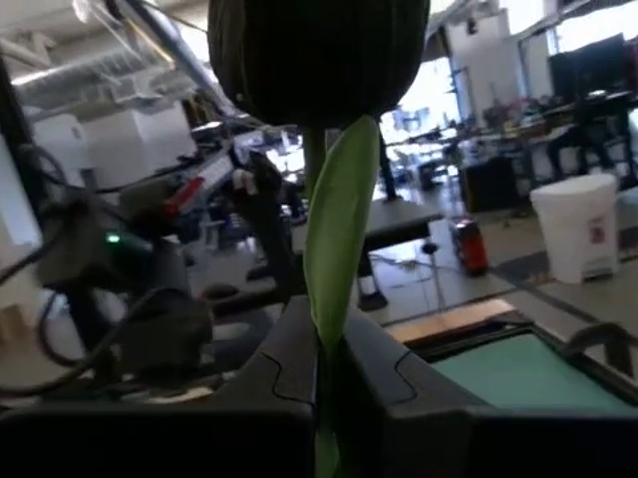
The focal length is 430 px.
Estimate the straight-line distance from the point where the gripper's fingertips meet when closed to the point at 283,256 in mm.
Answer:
557

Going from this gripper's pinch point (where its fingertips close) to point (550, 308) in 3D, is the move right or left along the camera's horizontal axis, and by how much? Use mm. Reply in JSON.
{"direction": "right", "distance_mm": 1348}

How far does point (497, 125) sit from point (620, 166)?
46.44 inches

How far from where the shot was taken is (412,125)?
500.5cm

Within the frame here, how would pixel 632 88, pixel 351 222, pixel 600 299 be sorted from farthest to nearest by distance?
1. pixel 632 88
2. pixel 600 299
3. pixel 351 222

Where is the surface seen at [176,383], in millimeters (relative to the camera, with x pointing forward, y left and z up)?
(331, 113, -114)

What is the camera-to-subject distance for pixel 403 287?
11.748 ft

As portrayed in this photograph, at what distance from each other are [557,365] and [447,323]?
23.6cm

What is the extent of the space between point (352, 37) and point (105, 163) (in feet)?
17.82

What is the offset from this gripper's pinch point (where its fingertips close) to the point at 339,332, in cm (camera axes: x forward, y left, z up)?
(-2.4, -0.4, 0.1)

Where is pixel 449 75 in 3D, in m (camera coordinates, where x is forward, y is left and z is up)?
(4.870, -1.420, 1.797)

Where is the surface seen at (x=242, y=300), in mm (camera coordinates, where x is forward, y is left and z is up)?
(1275, 230, -184)

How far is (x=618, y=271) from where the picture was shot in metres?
2.87

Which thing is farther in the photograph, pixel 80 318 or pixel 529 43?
pixel 529 43

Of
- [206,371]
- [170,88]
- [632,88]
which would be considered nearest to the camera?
[206,371]

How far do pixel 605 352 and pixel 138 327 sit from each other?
0.66m

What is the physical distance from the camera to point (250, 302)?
128.0 cm

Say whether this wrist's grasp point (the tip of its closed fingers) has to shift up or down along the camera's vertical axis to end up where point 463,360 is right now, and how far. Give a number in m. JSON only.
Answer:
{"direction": "down", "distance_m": 0.183}

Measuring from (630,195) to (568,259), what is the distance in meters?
1.84

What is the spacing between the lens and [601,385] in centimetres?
60.7

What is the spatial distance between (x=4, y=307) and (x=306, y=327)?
19.004 ft

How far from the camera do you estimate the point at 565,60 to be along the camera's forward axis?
4.27 metres

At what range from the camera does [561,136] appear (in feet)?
14.58

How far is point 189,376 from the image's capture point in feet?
1.09

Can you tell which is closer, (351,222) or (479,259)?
(351,222)

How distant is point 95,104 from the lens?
4.70 m

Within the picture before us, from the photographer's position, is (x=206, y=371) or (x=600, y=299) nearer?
(x=206, y=371)
